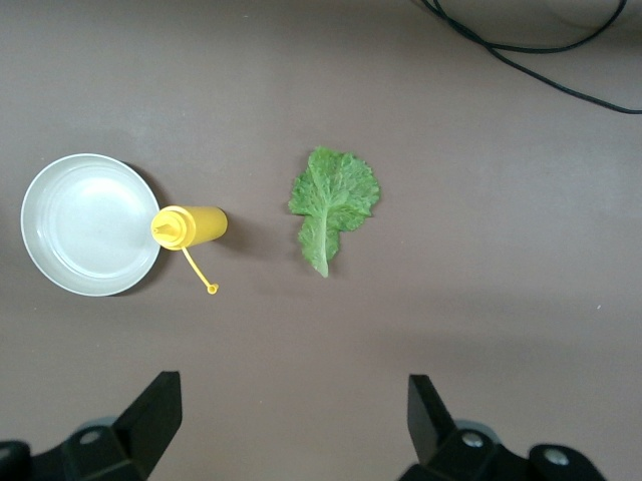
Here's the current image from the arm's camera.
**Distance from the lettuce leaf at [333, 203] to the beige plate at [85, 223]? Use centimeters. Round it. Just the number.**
36

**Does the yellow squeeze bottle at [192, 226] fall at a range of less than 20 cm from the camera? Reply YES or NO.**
NO.

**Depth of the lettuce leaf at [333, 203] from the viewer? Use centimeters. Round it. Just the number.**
53

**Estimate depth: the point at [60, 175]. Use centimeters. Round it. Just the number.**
54

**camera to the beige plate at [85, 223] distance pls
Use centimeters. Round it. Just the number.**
55

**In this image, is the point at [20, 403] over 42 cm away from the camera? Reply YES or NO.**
YES.

